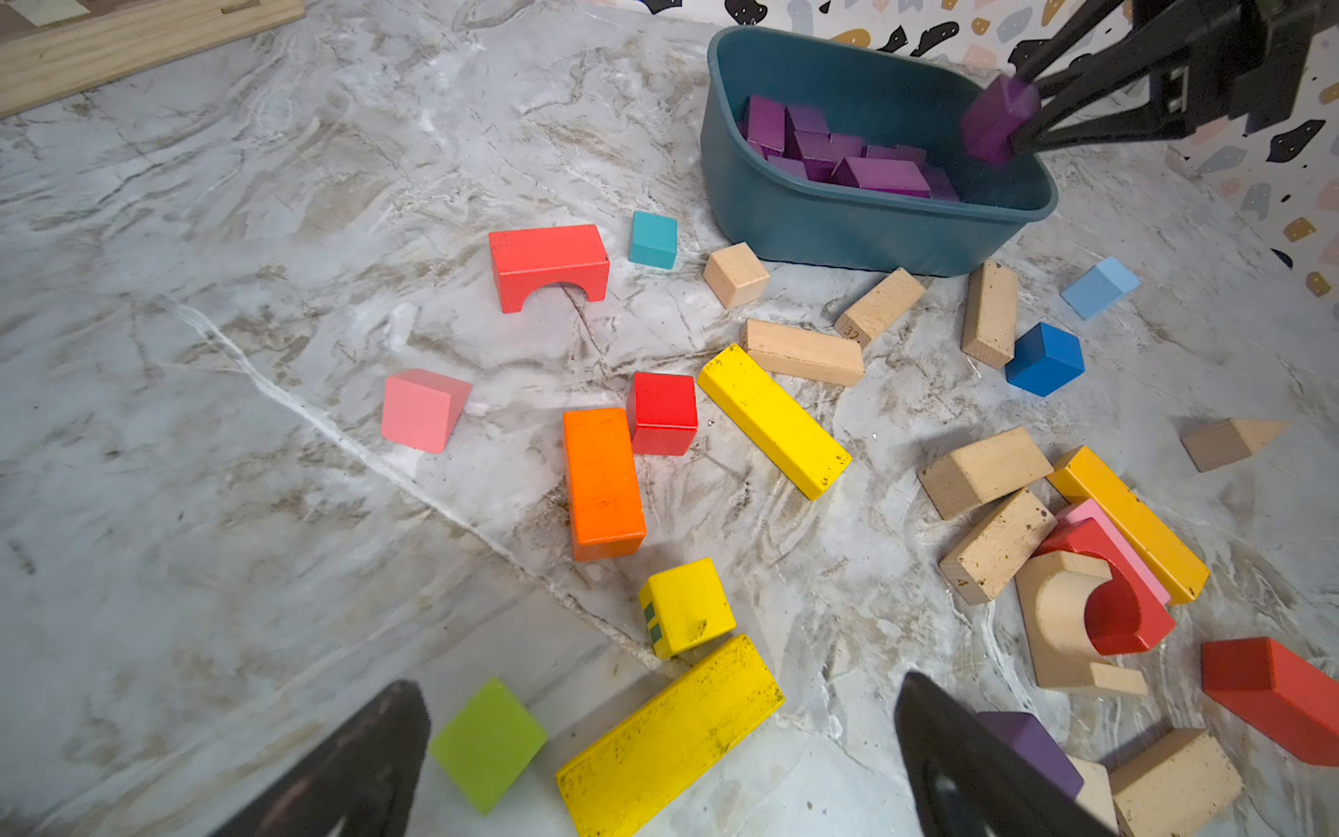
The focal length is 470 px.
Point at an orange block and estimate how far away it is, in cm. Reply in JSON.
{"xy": [602, 489], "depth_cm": 19.4}
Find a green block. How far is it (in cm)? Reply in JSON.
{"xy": [490, 739], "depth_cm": 16.6}
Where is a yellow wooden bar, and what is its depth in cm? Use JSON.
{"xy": [1085, 480], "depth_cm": 27.9}
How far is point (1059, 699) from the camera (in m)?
0.232
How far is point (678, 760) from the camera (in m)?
0.172
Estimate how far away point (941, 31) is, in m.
0.550
